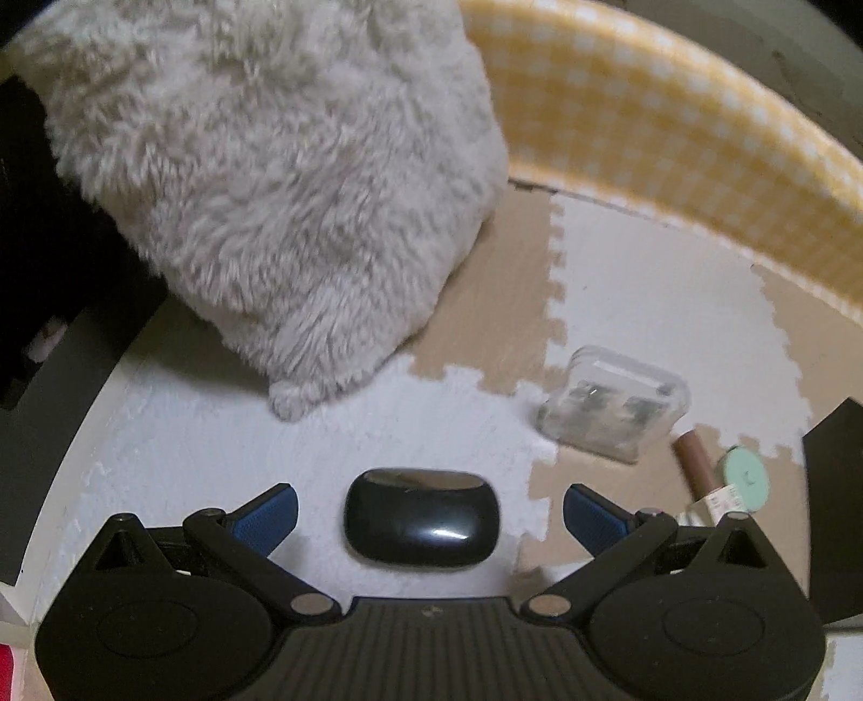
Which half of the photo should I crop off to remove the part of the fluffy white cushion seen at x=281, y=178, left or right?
left

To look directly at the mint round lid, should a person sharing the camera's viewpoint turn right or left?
right

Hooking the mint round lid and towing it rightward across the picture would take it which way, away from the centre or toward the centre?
away from the centre

